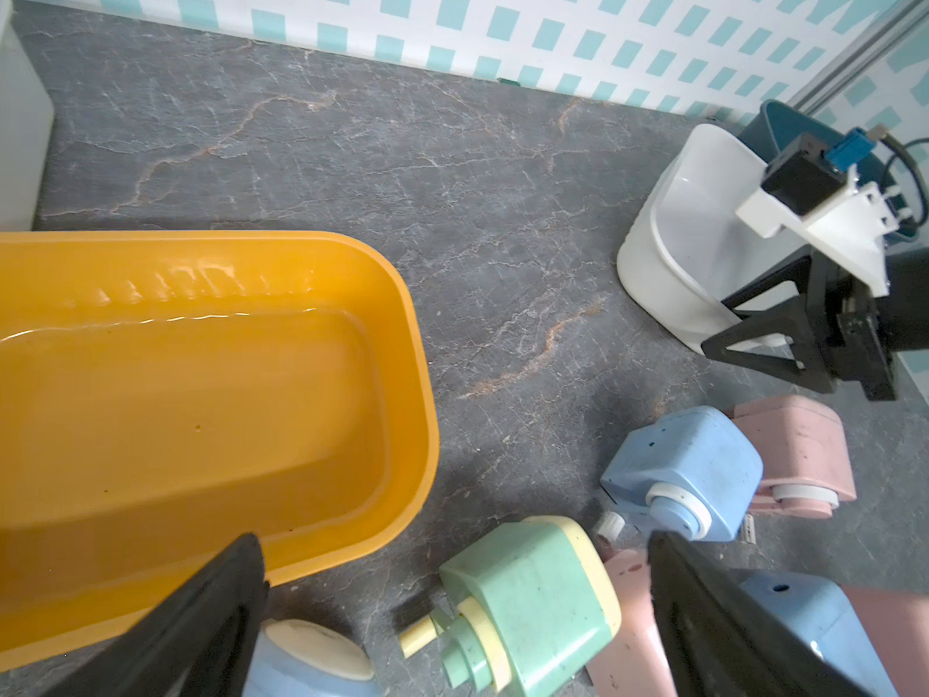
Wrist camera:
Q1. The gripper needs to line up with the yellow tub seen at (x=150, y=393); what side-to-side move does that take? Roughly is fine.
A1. 173 millimetres to the left.

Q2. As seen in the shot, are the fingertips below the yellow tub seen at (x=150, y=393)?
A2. Yes.

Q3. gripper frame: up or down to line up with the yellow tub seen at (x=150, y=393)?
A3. Down.

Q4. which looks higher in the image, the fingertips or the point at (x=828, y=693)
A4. The fingertips.

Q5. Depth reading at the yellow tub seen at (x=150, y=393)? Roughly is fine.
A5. 225 millimetres.

